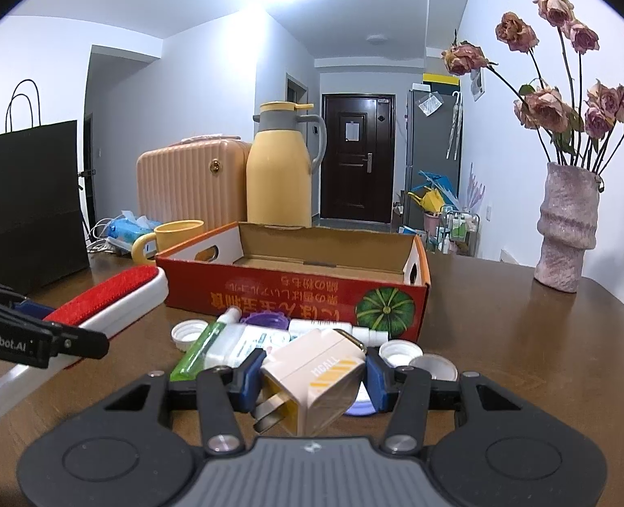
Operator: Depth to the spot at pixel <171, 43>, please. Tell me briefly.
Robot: The spot at pixel <171, 43> is at a depth of 2691 millimetres.
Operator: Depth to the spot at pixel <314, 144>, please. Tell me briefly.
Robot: The spot at pixel <314, 144> is at a depth of 4474 millimetres.
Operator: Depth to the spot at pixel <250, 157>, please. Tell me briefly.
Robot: The spot at pixel <250, 157> is at a depth of 598 millimetres.
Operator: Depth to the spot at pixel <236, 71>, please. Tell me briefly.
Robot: The spot at pixel <236, 71> is at a depth of 2598 millimetres.
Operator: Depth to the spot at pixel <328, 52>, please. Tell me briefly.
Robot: The spot at pixel <328, 52> is at a depth of 3820 millimetres.
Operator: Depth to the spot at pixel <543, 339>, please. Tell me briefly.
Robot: The spot at pixel <543, 339> is at a depth of 287 millimetres.
